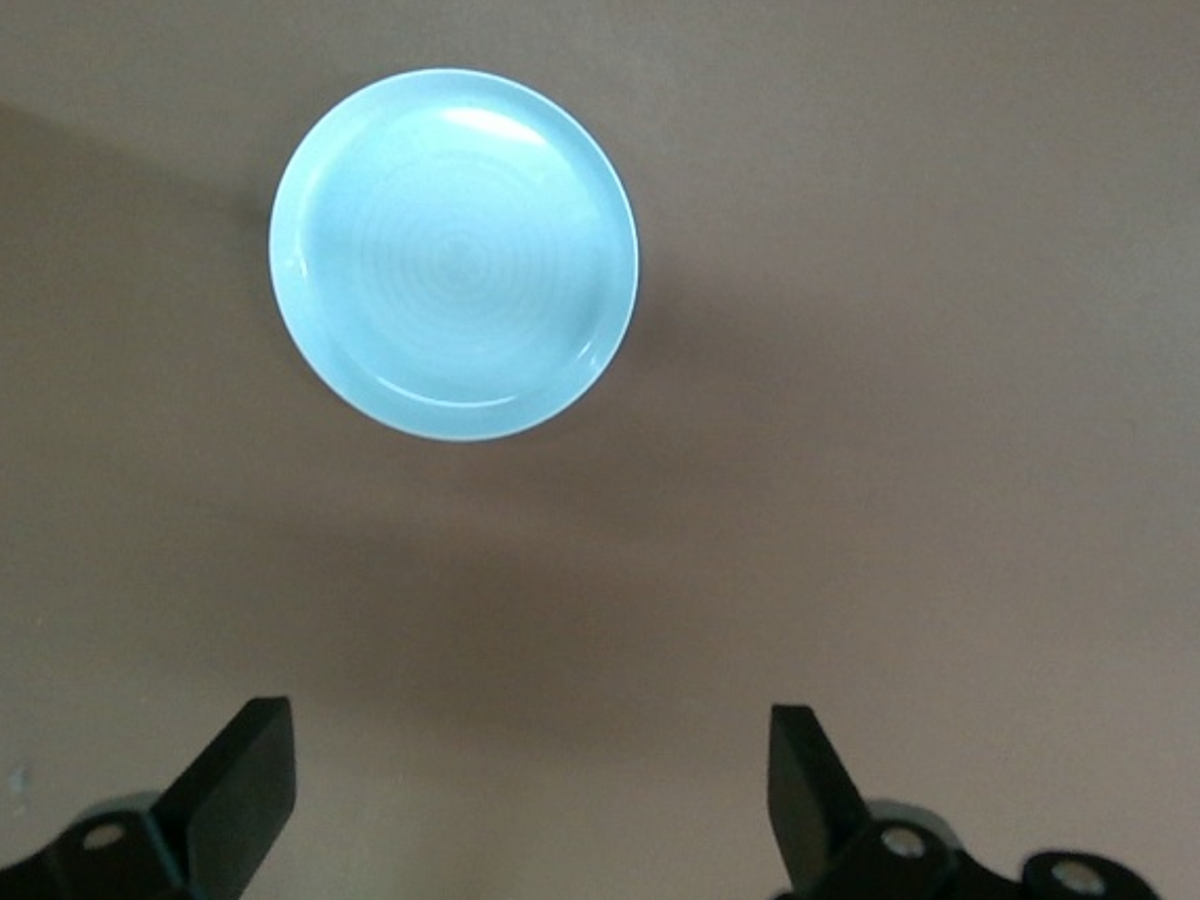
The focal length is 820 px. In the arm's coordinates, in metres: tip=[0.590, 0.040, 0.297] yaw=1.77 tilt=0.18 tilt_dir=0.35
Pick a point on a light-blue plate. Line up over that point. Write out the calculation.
Light-blue plate: at (454, 242)
Where the gripper would land: (551, 386)
Offset right in the picture: about -0.049 m
Offset up in the picture: about 0.077 m
Picture right, in the arm's axes = (cos(yaw), sin(yaw)) = (cos(1.77), sin(1.77)) = (-0.198, 0.980)
Picture up, in the arm's axes = (-sin(yaw), cos(yaw)) = (-0.980, -0.198)
Move = offset right * picture right + offset up * picture up = -0.049 * (-0.198, 0.980) + 0.077 * (-0.980, -0.198) = (-0.066, -0.063) m
Goal = tip + move = (0.590, 0.040) + (-0.066, -0.063) = (0.524, -0.023) m
Distance to move = sqrt((-0.066)^2 + (-0.063)^2) = 0.091 m
Already lined up (within 0.02 m)? 0.091 >= 0.02, so no
